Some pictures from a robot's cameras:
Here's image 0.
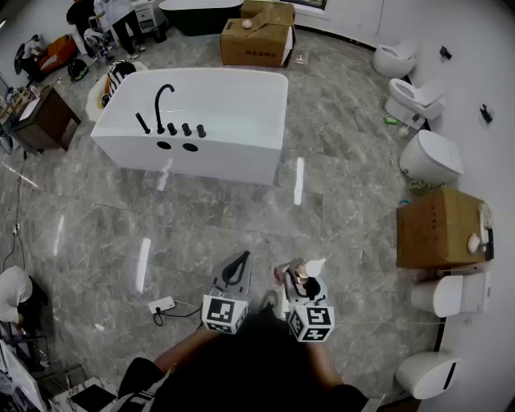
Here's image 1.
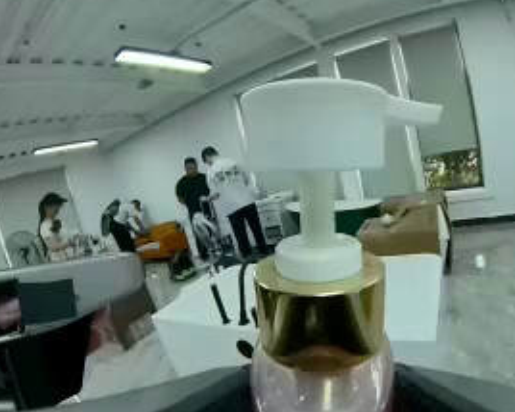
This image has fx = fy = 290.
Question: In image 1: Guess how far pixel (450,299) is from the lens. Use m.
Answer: 1.65

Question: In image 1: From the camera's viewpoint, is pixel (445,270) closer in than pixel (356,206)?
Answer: Yes

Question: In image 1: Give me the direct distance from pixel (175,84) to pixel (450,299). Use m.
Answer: 4.05

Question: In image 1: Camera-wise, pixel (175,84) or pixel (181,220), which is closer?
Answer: pixel (175,84)

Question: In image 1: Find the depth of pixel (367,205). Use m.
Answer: 3.11

